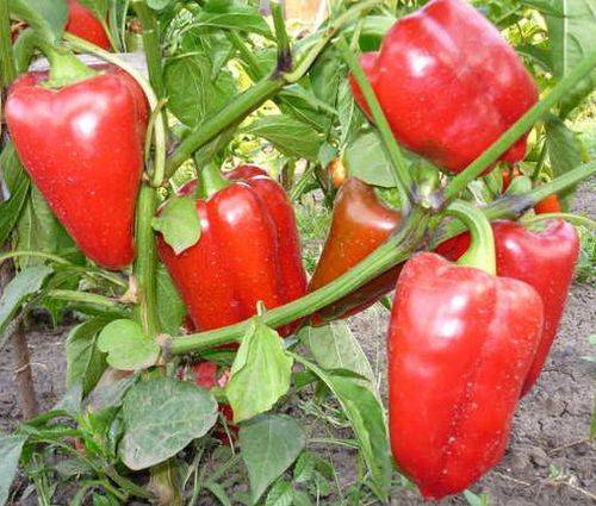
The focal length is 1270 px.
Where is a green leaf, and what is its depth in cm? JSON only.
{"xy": [362, 424], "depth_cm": 64.3}
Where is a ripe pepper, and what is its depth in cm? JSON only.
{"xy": [457, 366], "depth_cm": 58.1}
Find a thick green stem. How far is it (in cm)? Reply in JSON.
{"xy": [323, 294], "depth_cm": 64.1}
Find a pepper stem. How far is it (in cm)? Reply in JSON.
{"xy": [478, 237], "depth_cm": 59.0}
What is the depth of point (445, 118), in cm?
61.9
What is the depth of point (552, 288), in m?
0.641
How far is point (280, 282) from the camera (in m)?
0.741
